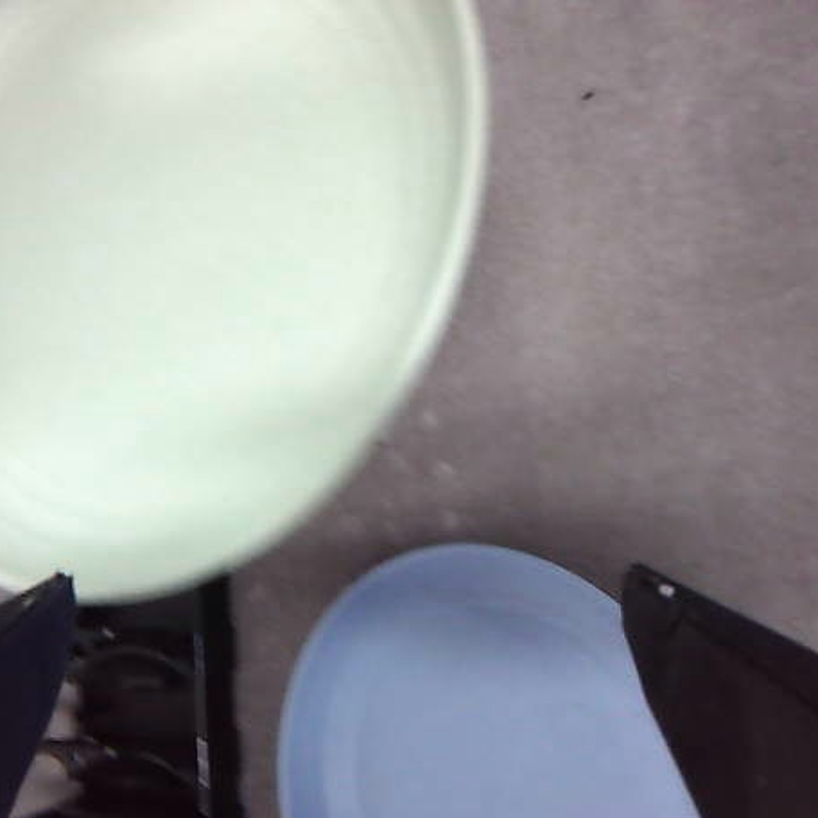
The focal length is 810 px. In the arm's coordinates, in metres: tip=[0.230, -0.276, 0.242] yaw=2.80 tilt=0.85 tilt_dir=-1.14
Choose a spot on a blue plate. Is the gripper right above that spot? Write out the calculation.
Blue plate: pixel (479, 720)
Where the gripper would land: (357, 627)
Gap right in the image ≈ 0.034 m
Gap up in the image ≈ -0.009 m
Image right, in the arm's axes = (cos(yaw), sin(yaw)) = (cos(2.80), sin(2.80)) = (-0.942, 0.335)
Image up, in the arm's axes = (-sin(yaw), cos(yaw)) = (-0.335, -0.942)
Move = gap right × image right + gap up × image up = 0.034 × (-0.942, 0.335) + (-0.009) × (-0.335, -0.942) = (-0.029, 0.020) m
Target = tip + move = (0.230, -0.276) + (-0.029, 0.020) = (0.201, -0.256) m
Length of the move = √((-0.029)² + 0.020²) = 0.035 m
Lined up (within 0.02 m)? 0.035 ≥ 0.02, so no
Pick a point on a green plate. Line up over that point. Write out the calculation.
Green plate: pixel (158, 269)
Where the gripper would land: (357, 627)
Gap right in the image ≈ -0.106 m
Gap up in the image ≈ 0.101 m
Image right, in the arm's axes = (cos(yaw), sin(yaw)) = (cos(2.80), sin(2.80)) = (-0.942, 0.335)
Image up, in the arm's axes = (-sin(yaw), cos(yaw)) = (-0.335, -0.942)
Move = gap right × image right + gap up × image up = -0.106 × (-0.942, 0.335) + 0.101 × (-0.335, -0.942) = (0.066, -0.131) m
Target = tip + move = (0.230, -0.276) + (0.066, -0.131) = (0.296, -0.407) m
Length of the move = √(0.066² + (-0.131)²) = 0.147 m
Already lined up (within 0.02 m)? 0.147 ≥ 0.02, so no
